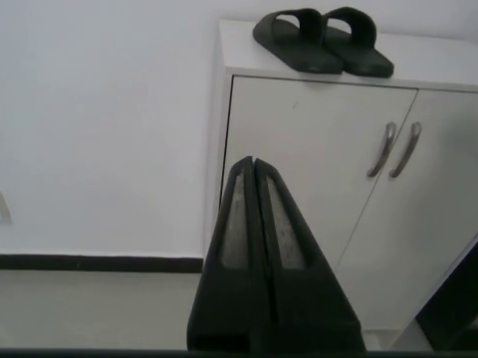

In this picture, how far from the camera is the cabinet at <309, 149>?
It's about 50.8 centimetres away.

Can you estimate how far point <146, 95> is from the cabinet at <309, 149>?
Roughly 41.7 centimetres.

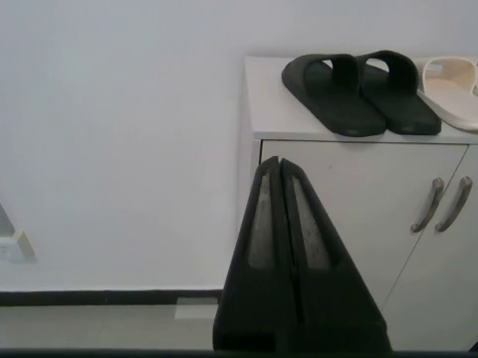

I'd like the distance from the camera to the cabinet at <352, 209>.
44.8 centimetres, roughly.

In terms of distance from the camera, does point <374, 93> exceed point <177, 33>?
no

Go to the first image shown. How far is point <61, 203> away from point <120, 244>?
Just about 21.9 centimetres.

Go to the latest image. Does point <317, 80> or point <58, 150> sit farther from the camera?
Point <58, 150> is farther.

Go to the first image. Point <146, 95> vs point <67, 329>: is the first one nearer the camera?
yes

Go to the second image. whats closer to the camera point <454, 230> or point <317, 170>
It looks like point <317, 170> is nearer.

